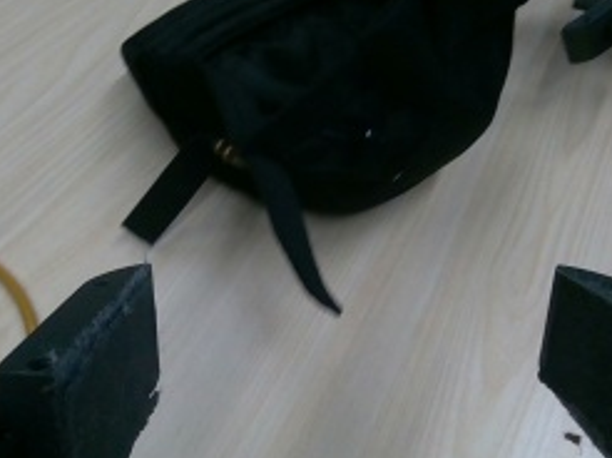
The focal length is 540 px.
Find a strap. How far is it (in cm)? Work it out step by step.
Pixel: (185, 175)
Edge pixels: (137, 234), (207, 146)
Span in pixels = sqrt((207 - 137)^2 + (234 - 146)^2) = 112 px
Real span: about 5.7 cm
Distance from the camera = focal length * real span / span in pixels = 540 * 5.7 / 112 = 27.5 cm
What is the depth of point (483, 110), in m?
0.229
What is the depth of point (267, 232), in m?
0.261
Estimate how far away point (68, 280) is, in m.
0.242
